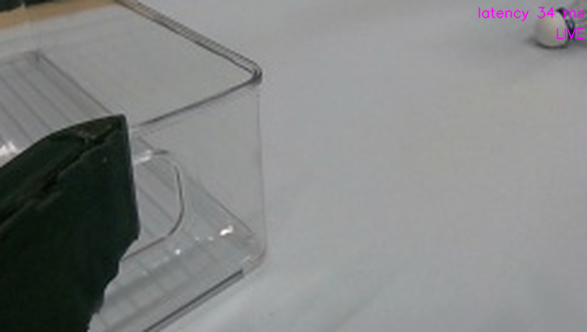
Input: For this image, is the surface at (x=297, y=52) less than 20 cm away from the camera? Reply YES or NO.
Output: NO
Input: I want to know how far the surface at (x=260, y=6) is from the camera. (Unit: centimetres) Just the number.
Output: 43.4
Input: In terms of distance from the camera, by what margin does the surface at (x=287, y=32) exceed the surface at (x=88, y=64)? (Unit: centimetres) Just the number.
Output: 10.3
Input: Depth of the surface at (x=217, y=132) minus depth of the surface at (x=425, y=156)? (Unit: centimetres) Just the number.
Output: -10.4
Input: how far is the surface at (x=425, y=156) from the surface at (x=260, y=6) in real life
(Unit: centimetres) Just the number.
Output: 23.6
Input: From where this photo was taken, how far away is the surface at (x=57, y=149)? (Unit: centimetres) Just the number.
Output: 8.0
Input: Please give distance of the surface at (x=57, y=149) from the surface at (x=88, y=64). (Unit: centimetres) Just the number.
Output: 22.7
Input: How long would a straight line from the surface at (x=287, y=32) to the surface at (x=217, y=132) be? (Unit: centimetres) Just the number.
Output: 25.2
